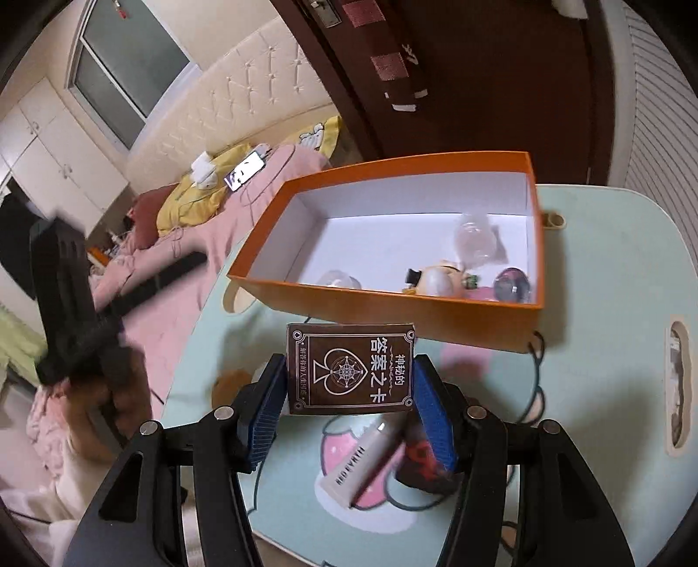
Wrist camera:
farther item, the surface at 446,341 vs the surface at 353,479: surface at 446,341
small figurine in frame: Yes.
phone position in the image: 244,172
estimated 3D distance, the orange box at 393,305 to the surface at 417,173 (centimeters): 12.5
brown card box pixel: 349,368
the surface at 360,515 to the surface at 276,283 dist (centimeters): 17.8
